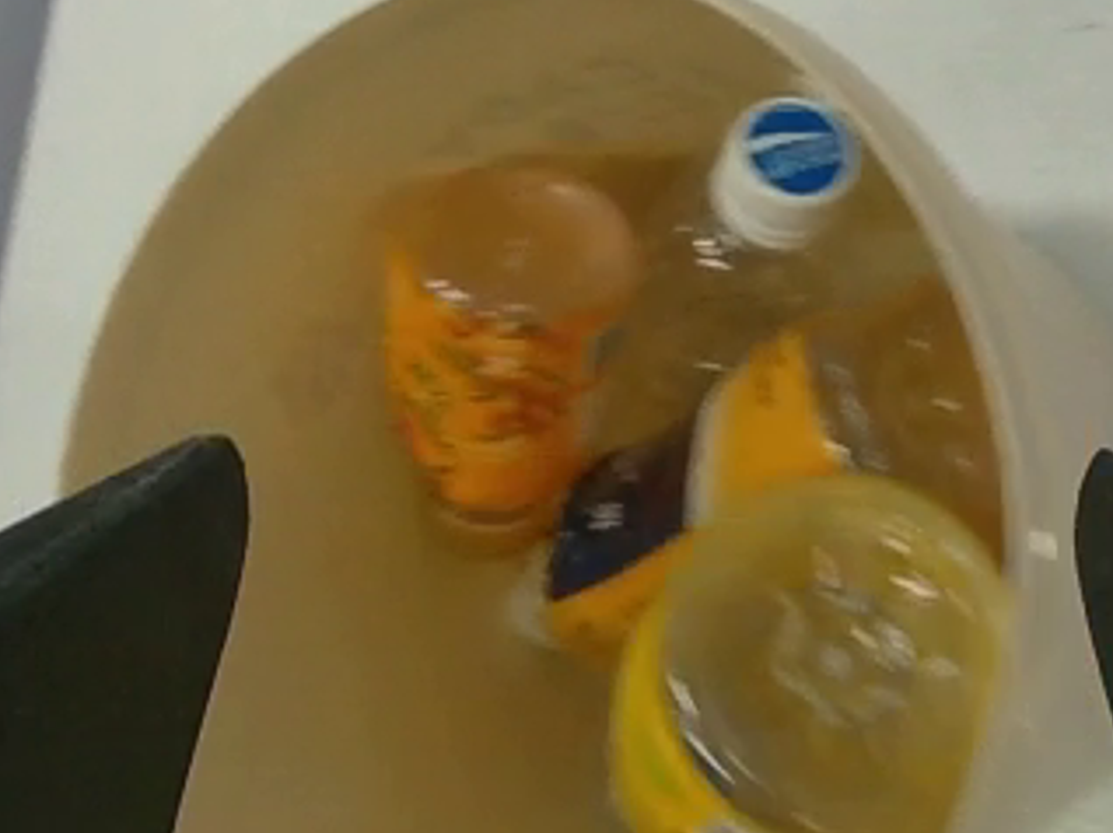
### I need the length of the orange-yellow bottle seen at 509,257. (Unit: cm) Answer in JSON.
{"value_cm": 10.4}

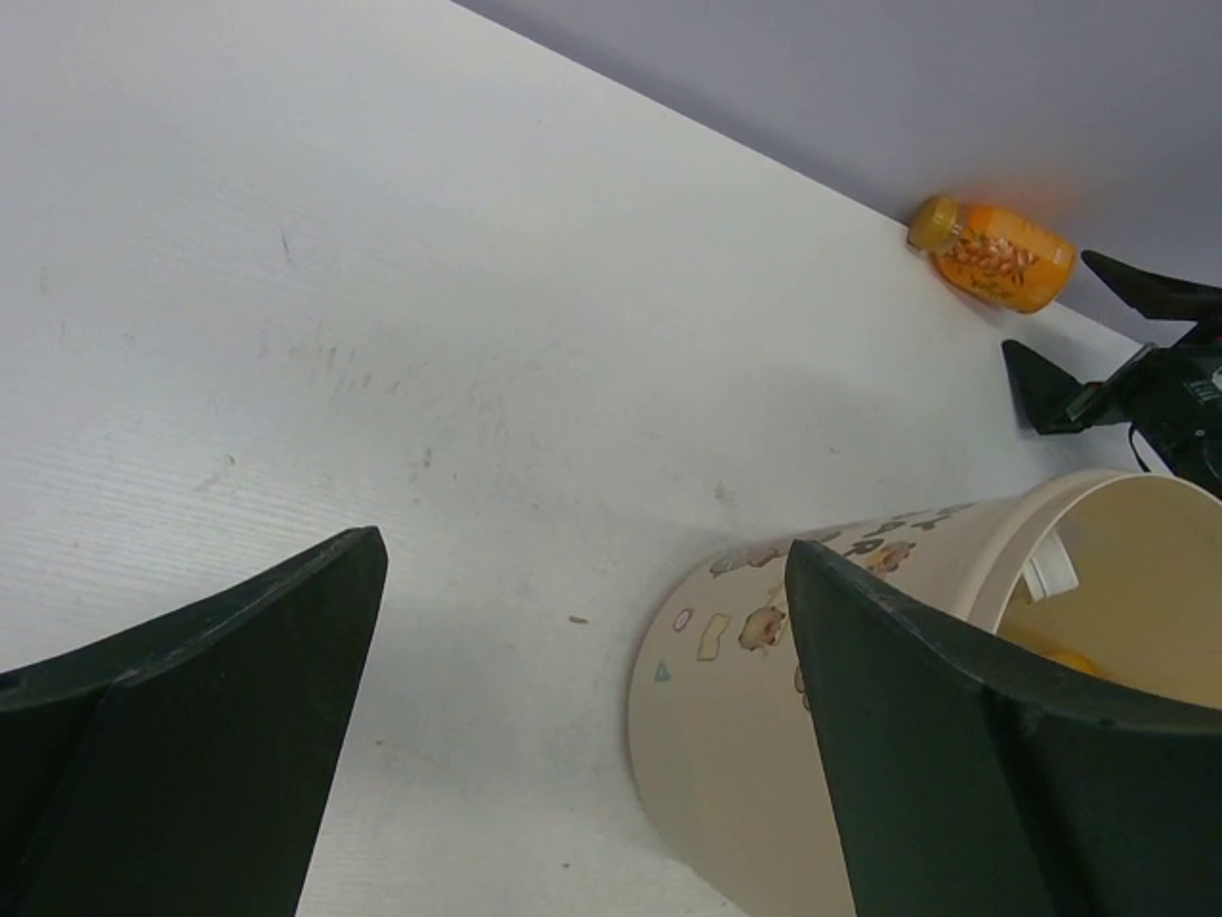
### I need the length of the orange bottle. (Unit: cm) Answer in JSON.
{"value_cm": 12.2}

